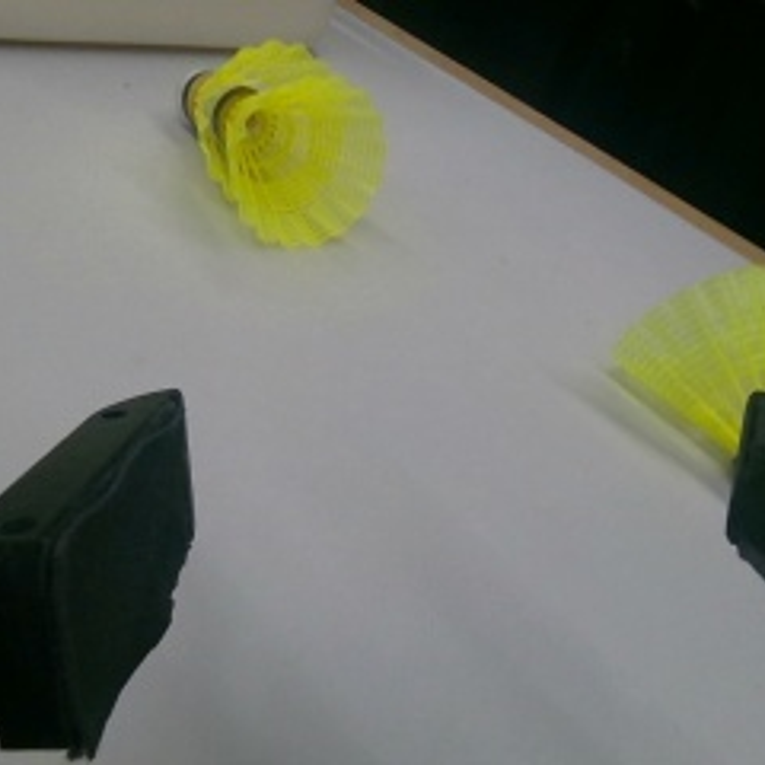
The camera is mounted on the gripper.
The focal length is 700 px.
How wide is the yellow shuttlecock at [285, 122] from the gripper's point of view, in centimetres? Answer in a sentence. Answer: The yellow shuttlecock at [285, 122] is approximately 6.5 centimetres in width.
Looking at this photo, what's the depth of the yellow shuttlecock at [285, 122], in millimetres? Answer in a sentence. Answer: The depth of the yellow shuttlecock at [285, 122] is 278 millimetres.
